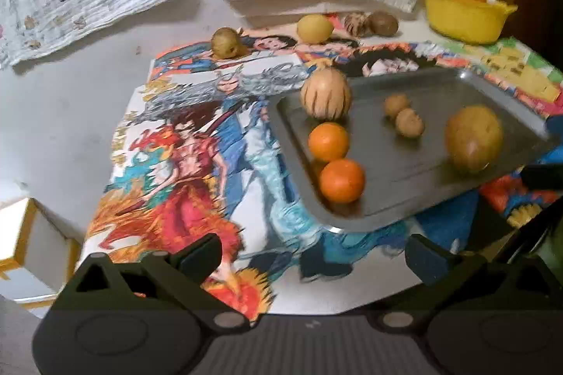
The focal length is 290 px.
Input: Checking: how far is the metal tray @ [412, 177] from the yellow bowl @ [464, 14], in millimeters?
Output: 410 millimeters or so.
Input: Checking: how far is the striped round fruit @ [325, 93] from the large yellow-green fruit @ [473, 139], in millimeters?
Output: 144 millimeters or so.
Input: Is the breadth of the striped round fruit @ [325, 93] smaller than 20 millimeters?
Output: no
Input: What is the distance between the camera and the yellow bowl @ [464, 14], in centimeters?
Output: It's about 43.3 centimeters away.
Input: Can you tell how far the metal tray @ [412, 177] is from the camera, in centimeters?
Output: Depth: 23.4 centimeters.
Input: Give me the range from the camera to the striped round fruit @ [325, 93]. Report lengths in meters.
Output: It's about 0.273 meters away.
